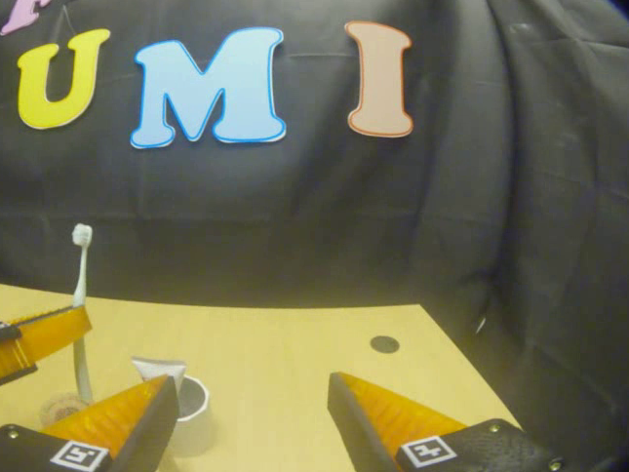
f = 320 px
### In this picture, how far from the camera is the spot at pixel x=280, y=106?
approximately 61 cm

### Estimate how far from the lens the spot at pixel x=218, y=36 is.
approximately 56 cm

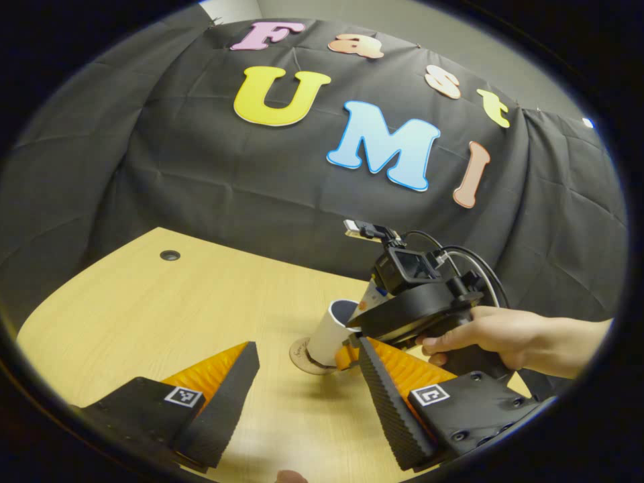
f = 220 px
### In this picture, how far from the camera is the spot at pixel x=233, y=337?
approximately 31 cm

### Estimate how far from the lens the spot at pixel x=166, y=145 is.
approximately 65 cm

